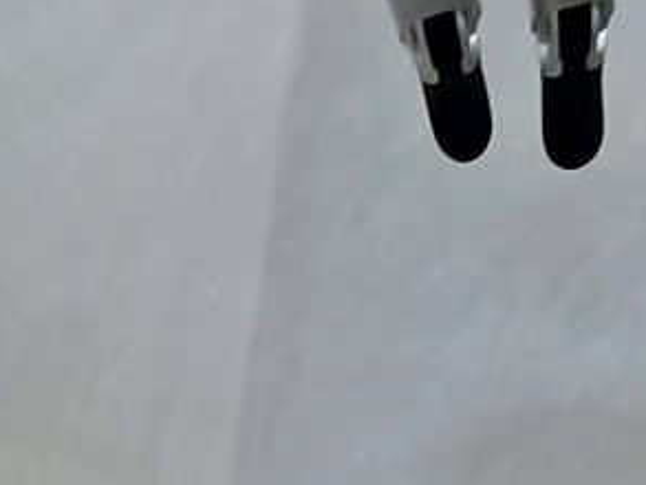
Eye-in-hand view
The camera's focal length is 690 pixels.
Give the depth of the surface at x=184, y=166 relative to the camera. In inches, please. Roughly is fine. 48
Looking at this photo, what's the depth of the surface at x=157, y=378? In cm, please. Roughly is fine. 114
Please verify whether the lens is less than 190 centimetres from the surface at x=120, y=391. Yes.
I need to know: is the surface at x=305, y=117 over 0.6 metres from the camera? Yes.
